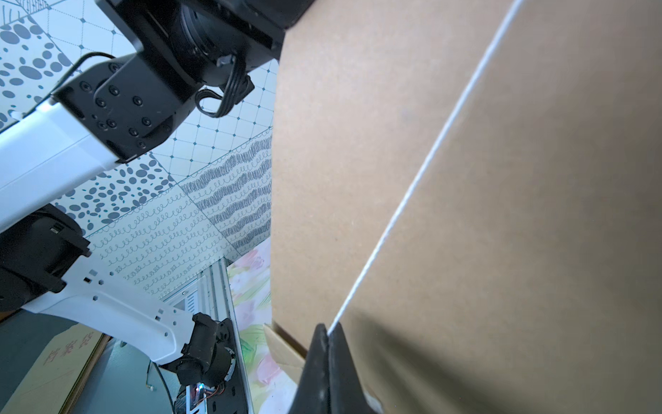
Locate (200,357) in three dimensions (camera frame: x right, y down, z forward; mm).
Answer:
(-214, 229, 392)

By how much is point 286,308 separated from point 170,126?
0.15 m

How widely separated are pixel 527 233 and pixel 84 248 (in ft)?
1.39

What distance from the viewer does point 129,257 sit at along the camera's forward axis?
0.60 meters

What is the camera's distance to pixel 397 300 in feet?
0.28

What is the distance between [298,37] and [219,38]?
6.1 cm

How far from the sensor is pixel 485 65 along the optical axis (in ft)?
0.19

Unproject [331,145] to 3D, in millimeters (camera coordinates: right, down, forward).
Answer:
(0, -22, 92)

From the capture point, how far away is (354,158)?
87 millimetres

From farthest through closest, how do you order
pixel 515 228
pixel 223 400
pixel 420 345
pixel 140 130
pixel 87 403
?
pixel 87 403 → pixel 223 400 → pixel 140 130 → pixel 420 345 → pixel 515 228

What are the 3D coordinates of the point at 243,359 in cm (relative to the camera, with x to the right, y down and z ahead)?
(-18.3, 29.5, 49.9)

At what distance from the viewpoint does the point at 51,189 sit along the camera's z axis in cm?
17.8

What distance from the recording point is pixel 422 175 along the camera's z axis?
0.07 m

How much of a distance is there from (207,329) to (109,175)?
1.260ft

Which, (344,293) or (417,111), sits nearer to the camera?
(417,111)

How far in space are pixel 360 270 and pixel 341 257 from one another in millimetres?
10

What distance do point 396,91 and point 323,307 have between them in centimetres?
9.1

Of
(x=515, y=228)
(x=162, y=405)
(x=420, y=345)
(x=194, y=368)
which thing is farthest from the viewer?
(x=162, y=405)

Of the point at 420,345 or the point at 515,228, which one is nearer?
the point at 515,228

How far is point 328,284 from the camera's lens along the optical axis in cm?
11.1

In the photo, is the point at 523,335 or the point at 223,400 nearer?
the point at 523,335

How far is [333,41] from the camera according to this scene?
81 millimetres

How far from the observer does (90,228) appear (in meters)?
0.53
